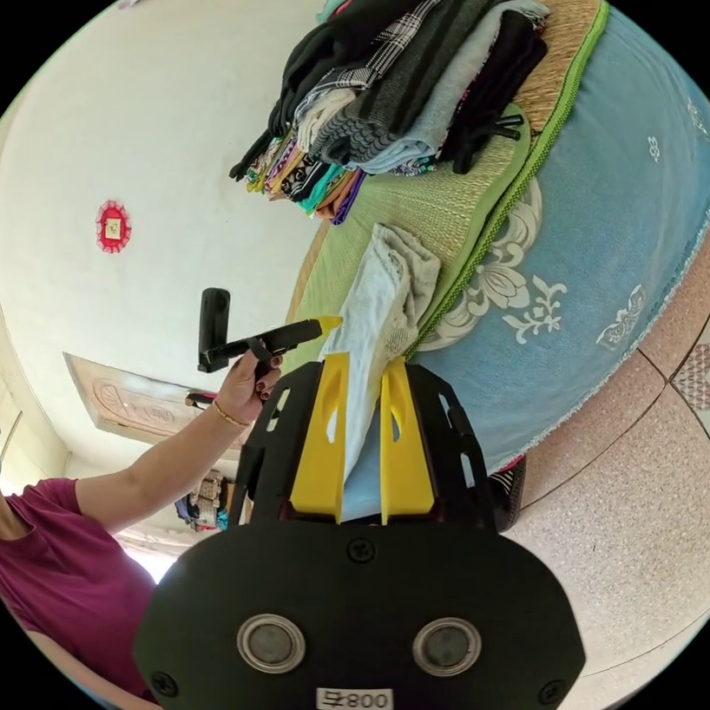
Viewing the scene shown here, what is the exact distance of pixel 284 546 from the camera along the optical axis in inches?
1.70

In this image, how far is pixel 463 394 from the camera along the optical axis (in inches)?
8.63

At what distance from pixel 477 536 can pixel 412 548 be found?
1.6cm

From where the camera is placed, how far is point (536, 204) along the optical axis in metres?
0.128

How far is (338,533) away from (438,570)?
0.080 feet

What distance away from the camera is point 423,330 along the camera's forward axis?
20.4cm

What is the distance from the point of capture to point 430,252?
0.697 feet

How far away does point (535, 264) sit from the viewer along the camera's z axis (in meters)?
0.146

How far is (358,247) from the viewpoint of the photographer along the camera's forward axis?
1.479 feet

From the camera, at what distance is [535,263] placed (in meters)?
0.145

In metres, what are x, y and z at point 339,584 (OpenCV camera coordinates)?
(-0.004, 0.047, 0.036)

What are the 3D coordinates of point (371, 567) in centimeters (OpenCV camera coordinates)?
(0.3, 4.5, 4.0)

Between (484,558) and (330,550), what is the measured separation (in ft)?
0.117

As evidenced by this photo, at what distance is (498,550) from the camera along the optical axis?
4.0 centimetres

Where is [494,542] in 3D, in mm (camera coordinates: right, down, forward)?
(33, 45, 42)
